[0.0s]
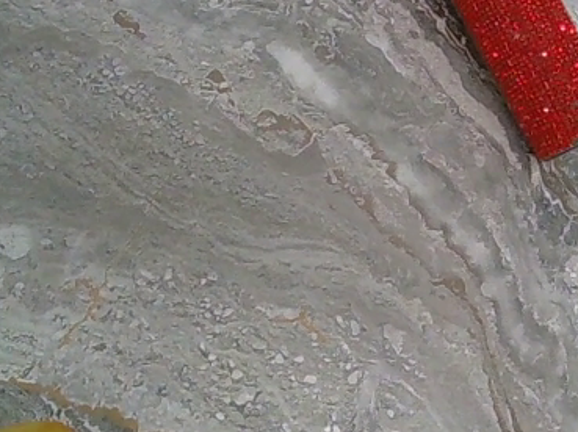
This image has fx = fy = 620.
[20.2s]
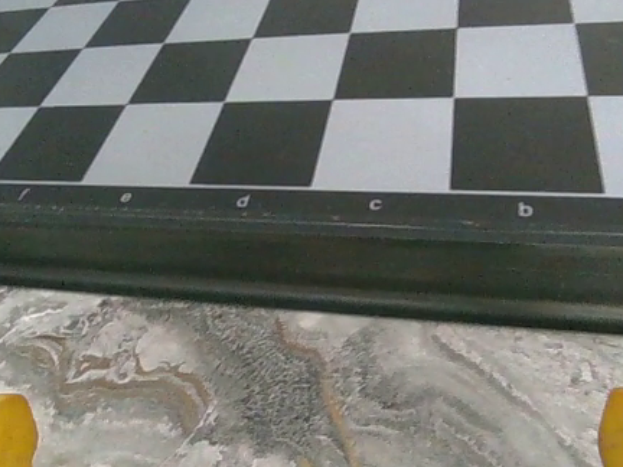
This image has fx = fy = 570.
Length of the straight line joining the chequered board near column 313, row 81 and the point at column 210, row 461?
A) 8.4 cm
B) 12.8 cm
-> B)
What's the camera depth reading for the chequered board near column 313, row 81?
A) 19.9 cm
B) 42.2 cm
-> A)
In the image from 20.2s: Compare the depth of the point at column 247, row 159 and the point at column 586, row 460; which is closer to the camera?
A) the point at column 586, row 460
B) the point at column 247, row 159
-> A)
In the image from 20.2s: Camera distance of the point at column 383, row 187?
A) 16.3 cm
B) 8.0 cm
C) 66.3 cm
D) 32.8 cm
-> A)
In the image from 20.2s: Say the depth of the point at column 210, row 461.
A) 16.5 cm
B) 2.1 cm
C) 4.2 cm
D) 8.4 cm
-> A)
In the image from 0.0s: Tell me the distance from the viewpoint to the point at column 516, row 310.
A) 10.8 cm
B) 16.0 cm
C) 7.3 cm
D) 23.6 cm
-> D)
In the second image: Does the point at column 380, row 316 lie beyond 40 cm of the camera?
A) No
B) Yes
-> A)
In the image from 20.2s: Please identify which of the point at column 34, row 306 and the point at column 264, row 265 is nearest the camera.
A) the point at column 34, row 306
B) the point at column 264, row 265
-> B)
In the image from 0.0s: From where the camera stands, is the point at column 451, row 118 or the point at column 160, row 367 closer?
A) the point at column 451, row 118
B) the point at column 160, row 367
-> B)
